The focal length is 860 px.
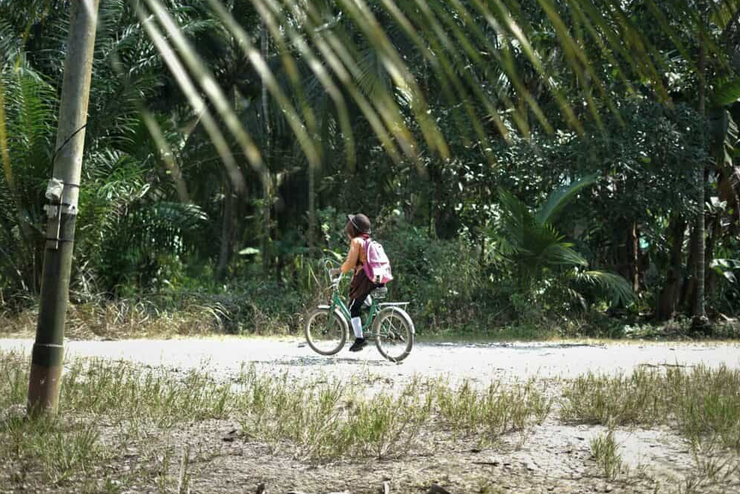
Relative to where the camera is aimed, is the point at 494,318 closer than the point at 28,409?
No

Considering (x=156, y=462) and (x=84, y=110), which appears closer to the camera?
(x=156, y=462)

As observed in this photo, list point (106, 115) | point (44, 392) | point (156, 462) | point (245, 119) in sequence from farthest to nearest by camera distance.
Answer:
point (245, 119)
point (106, 115)
point (44, 392)
point (156, 462)

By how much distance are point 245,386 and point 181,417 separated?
4.78 feet

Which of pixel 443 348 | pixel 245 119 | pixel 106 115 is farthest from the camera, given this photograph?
pixel 245 119

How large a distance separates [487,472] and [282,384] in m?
3.12

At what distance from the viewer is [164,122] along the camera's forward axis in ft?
37.0

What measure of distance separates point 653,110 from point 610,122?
0.82 m

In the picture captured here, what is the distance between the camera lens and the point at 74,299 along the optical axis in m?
13.4

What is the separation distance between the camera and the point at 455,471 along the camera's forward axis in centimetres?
428

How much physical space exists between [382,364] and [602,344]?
14.7 ft

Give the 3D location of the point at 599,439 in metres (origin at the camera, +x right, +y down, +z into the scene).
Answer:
(1.21, 1.01, 4.53)

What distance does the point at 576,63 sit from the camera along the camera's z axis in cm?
78

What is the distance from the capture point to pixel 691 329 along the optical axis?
14.3 meters

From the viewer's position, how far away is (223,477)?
4244 millimetres

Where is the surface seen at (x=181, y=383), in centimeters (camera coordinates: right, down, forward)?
(-147, 106, 668)

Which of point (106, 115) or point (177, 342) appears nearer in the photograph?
point (177, 342)

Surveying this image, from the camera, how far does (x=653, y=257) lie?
16.4 metres

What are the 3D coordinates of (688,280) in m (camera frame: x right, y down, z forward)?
(5.94, 0.63, 16.06)

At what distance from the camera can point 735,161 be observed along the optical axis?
617 inches

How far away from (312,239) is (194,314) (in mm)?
3111

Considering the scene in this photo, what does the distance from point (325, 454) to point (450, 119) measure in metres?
11.1

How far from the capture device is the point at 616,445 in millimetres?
4551
